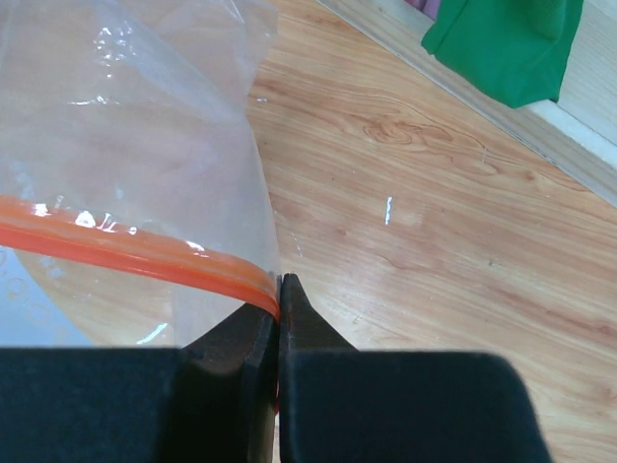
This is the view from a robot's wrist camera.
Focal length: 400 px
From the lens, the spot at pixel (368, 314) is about 37 cm away.
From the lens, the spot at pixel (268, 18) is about 36 cm away.
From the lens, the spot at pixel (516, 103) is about 29 cm away.
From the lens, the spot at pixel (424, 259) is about 37 cm away.
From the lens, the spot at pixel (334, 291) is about 37 cm away.
